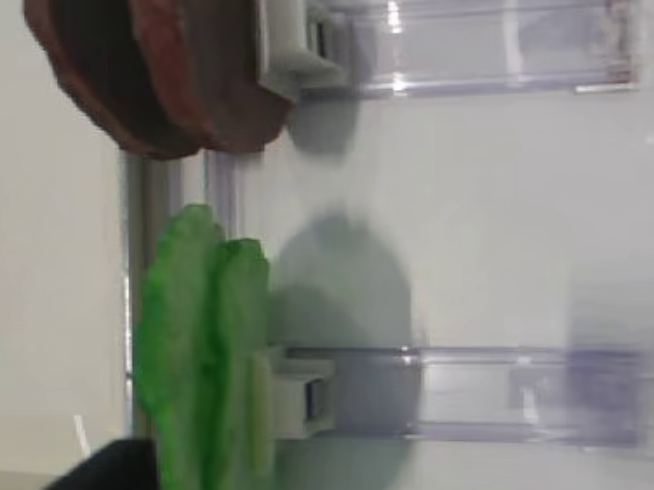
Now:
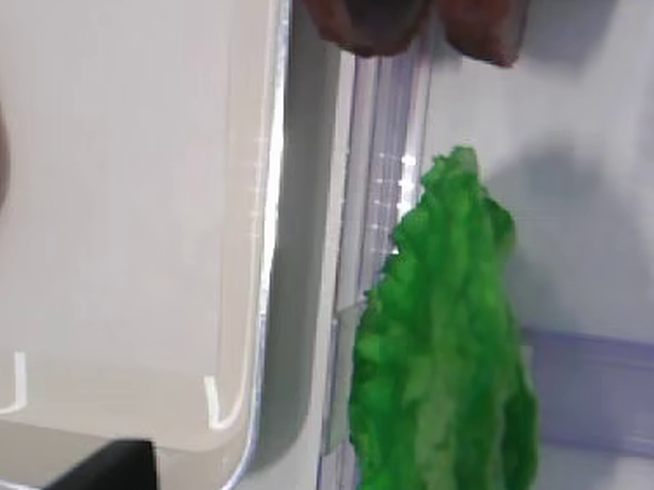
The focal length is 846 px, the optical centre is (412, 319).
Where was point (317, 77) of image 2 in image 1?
[165, 184]
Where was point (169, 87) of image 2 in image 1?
[65, 205]
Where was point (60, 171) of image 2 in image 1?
out of view
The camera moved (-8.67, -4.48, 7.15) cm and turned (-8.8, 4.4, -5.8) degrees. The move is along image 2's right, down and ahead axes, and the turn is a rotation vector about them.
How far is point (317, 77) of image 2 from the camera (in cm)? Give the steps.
Match in image 1: (165, 184)
Lens distortion: small
Corrected for the turn = (165, 184) rotated by (8.8, -4.4, 5.8) degrees = (104, 11)
Parallax in x = 104 - 317 = -213 px
Pixels from centre = 104 - 412 = -308 px
Depth = (focal length · move right - pixels from centre · move ahead) / parallax = (846 · (-8.67) - (-308) · 7.15) / (-213) = (-7334.82 - (-2202.2)) / (-213) = -5132.62 / (-213) = 24.1 cm
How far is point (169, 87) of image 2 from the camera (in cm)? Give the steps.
Match in image 1: (65, 205)
Lens distortion: small
Corrected for the turn = (65, 205) rotated by (8.8, -4.4, 5.8) degrees = (-7, 21)
Parallax in x = -7 - 169 = -176 px
Pixels from centre = -7 - 412 = -419 px
Depth = (focal length · move right - pixels from centre · move ahead) / parallax = (846 · (-8.67) - (-419) · 7.15) / (-176) = (-7334.82 - (-2995.85)) / (-176) = -4338.97 / (-176) = 24.7 cm
